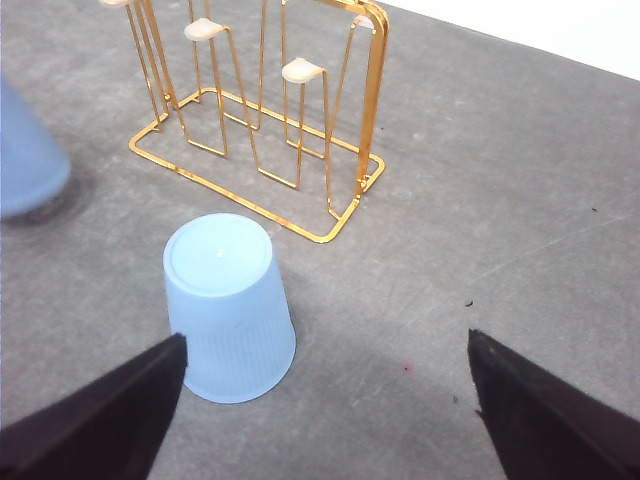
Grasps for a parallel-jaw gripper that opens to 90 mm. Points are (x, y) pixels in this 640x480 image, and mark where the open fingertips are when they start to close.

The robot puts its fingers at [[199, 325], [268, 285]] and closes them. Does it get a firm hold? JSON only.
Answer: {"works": false, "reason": "too_narrow"}

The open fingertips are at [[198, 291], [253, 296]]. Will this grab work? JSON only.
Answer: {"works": false, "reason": "too_narrow"}

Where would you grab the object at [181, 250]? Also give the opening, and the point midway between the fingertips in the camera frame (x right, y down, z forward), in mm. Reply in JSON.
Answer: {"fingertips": [[149, 311], [297, 284]], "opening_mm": 82, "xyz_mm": [-58, 33, 257]}

